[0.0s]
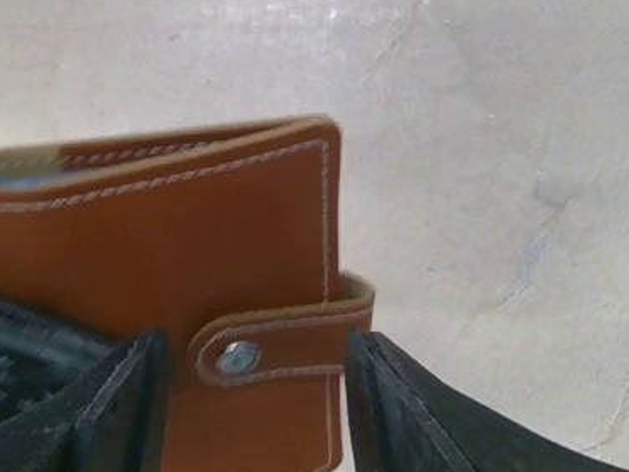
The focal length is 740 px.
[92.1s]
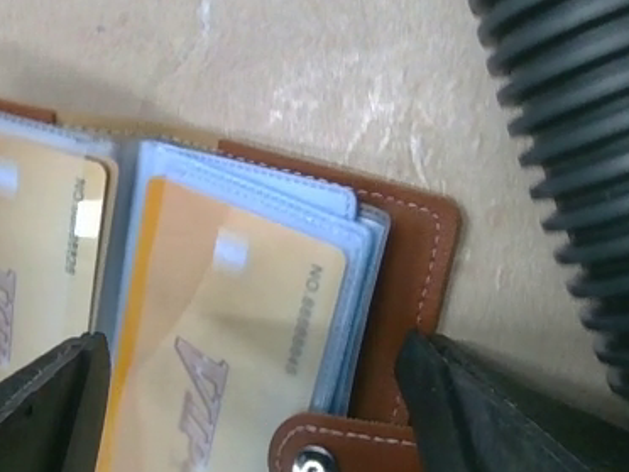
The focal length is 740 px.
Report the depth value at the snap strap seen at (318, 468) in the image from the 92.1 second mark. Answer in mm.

149 mm

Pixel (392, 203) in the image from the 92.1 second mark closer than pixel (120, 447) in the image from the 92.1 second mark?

Yes

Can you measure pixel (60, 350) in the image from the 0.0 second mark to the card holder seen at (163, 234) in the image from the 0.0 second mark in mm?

31 mm

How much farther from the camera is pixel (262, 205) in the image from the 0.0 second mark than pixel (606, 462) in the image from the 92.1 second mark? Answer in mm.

66 mm

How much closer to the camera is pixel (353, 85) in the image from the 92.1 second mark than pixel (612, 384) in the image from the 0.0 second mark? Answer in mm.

102 mm

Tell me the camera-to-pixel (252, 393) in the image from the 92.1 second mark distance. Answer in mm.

162 mm

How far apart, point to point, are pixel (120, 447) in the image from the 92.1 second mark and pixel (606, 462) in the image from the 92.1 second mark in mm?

137 mm

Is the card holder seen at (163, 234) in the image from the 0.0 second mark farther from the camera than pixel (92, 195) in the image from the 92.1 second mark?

No

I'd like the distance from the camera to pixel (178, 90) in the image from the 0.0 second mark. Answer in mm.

323 mm

